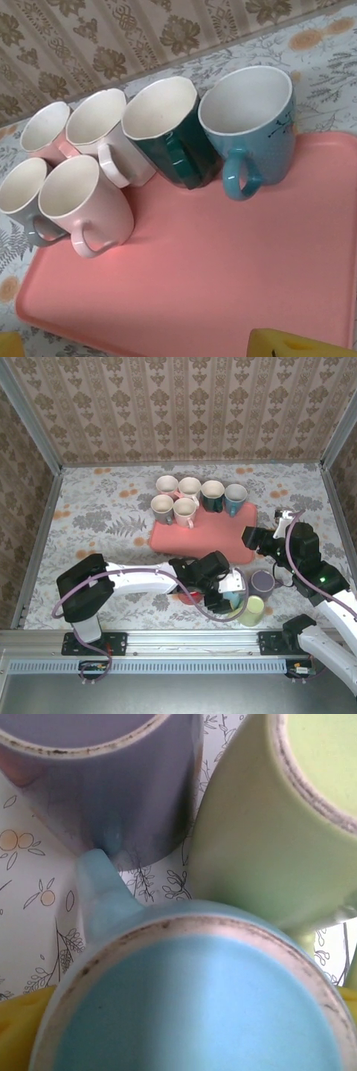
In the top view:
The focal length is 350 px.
Forward gap along the gripper's axis between gripper tips and the blue mug at pixel column 249, row 116? I need it in cm. Format: JSON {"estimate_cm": 28.6}
Forward gap along the gripper's axis between gripper tips and the pink tray at pixel column 200, row 294? I need it in cm. Format: JSON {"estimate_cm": 21.0}
Which way is the pink tray at pixel column 200, row 294, left or right of the gripper jaws? Format: JSON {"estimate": "right"}
sideways offset the blue mug at pixel column 249, row 116 vs gripper
I need it in cm. Format: JSON Count right as positive. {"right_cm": 11.9}
